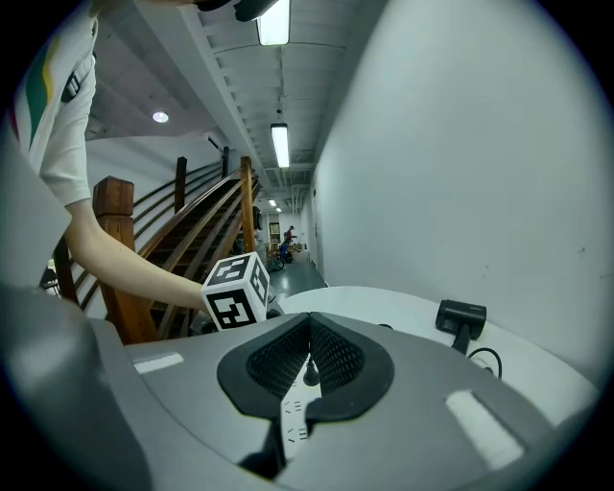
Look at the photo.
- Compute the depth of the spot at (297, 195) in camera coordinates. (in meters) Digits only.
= 4.178
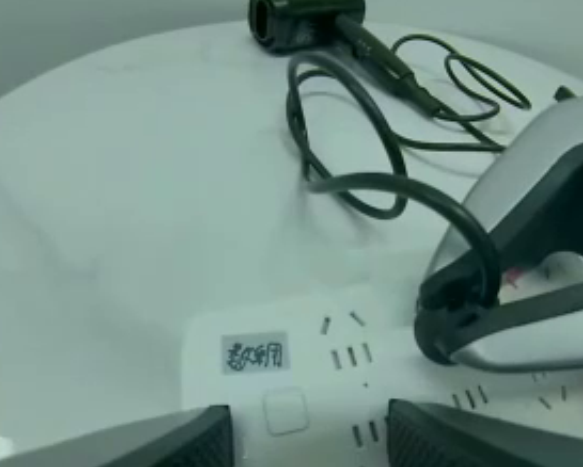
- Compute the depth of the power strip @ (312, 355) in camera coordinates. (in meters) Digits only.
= 0.111
